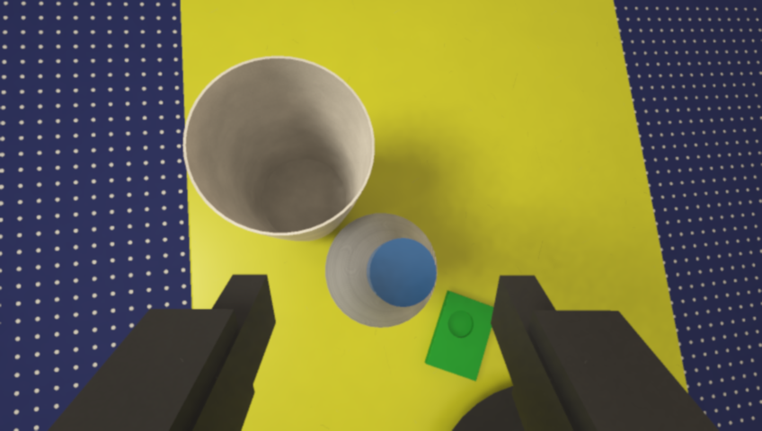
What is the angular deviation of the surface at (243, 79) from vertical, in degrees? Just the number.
1
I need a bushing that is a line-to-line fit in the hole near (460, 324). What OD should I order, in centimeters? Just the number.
2.7
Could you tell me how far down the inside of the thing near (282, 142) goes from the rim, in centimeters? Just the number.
17.2
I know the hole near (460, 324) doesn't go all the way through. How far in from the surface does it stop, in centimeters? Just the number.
0.5
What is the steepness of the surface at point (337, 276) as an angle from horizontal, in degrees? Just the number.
62
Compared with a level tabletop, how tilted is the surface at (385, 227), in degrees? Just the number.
62
